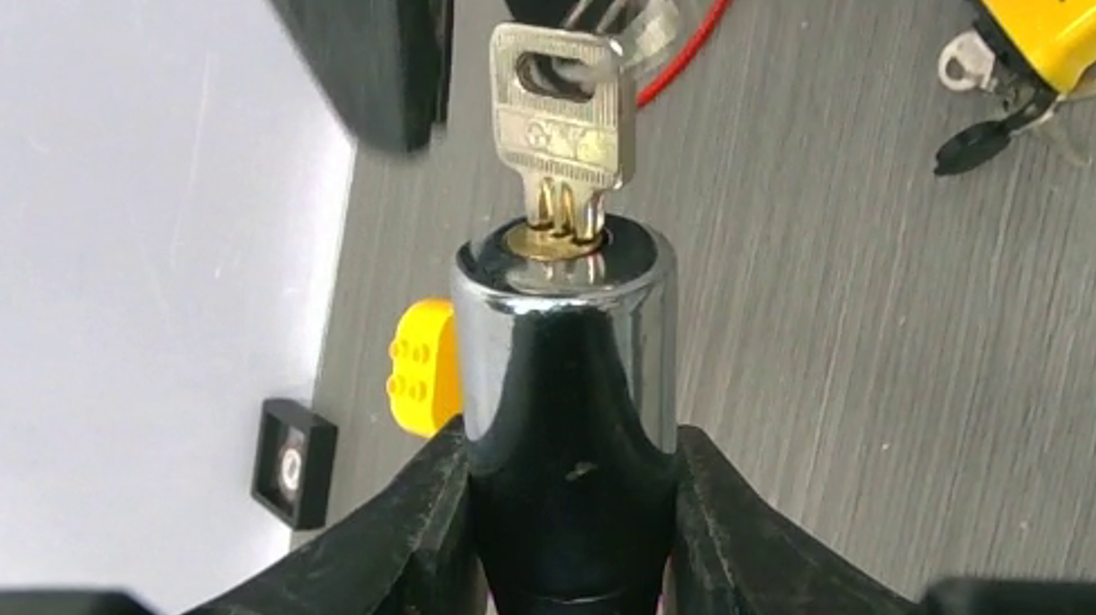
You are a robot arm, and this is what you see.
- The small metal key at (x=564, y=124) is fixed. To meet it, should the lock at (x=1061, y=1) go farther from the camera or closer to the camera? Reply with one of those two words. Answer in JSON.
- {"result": "closer"}
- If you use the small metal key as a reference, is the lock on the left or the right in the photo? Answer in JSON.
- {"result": "right"}
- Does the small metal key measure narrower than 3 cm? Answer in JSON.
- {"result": true}
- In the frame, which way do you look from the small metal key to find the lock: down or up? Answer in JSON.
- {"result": "up"}
